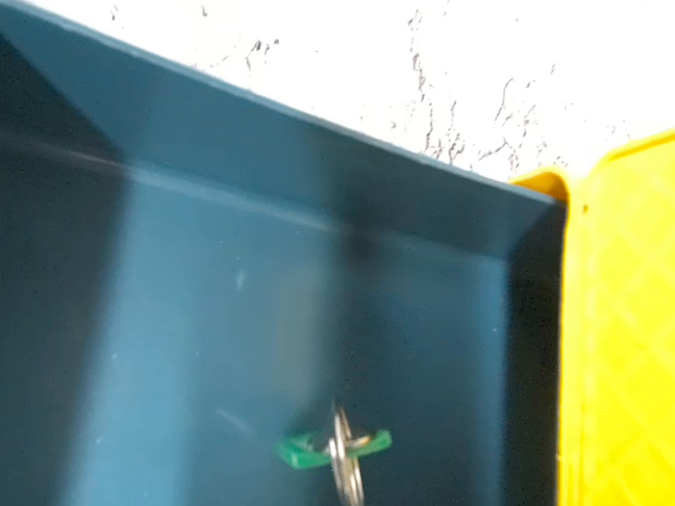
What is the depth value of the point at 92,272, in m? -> around 0.131 m
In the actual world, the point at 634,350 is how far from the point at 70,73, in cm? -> around 11.7 cm
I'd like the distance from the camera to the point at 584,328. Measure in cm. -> around 10.1 cm
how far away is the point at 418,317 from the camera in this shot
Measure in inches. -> around 6.7 in
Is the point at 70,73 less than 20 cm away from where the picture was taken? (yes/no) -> yes
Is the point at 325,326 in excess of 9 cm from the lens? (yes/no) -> yes
